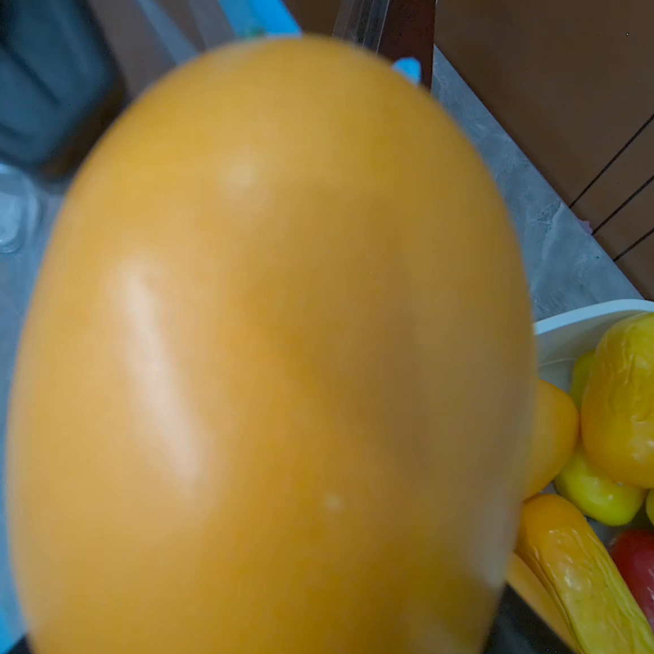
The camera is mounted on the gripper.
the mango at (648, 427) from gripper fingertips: 9.6 in.
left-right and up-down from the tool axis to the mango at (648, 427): 8.2 in right, 2.3 in down.
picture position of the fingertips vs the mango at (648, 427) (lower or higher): Lower.
